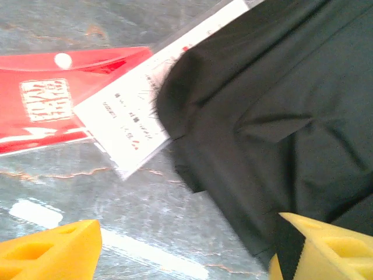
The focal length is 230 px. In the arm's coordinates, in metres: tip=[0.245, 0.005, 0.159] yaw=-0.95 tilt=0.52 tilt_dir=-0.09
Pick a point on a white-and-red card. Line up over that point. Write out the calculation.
White-and-red card: at (131, 114)
Where the gripper would land: (136, 165)
Offset right in the picture ≈ -0.004 m
Offset up in the picture ≈ 0.053 m
Picture right, in the arm's axes = (cos(yaw), sin(yaw)) = (cos(-0.95), sin(-0.95)) = (0.582, -0.813)
Picture up, in the arm's axes = (-sin(yaw), cos(yaw)) = (0.813, 0.582)
Move = offset right × picture right + offset up × picture up = -0.004 × (0.582, -0.813) + 0.053 × (0.813, 0.582) = (0.041, 0.034) m
New position = tip + move = (0.245, 0.005) + (0.041, 0.034) = (0.286, 0.039) m
Distance to move = √(0.041² + 0.034²) = 0.053 m
Lined up before the move (within 0.02 m)? 0.053 ≥ 0.02, so no
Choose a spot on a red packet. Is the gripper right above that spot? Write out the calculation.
Red packet: at (47, 105)
Where the gripper would land: (136, 165)
Offset right in the picture ≈ -0.080 m
Offset up in the picture ≈ 0.061 m
Picture right, in the arm's axes = (cos(yaw), sin(yaw)) = (cos(-0.95), sin(-0.95)) = (0.582, -0.813)
Picture up, in the arm's axes = (-sin(yaw), cos(yaw)) = (0.813, 0.582)
Move = offset right × picture right + offset up × picture up = -0.080 × (0.582, -0.813) + 0.061 × (0.813, 0.582) = (0.003, 0.101) m
New position = tip + move = (0.245, 0.005) + (0.003, 0.101) = (0.248, 0.106) m
Distance to move = √(0.003² + 0.101²) = 0.101 m
Lined up (within 0.02 m)? 0.101 ≥ 0.02, so no
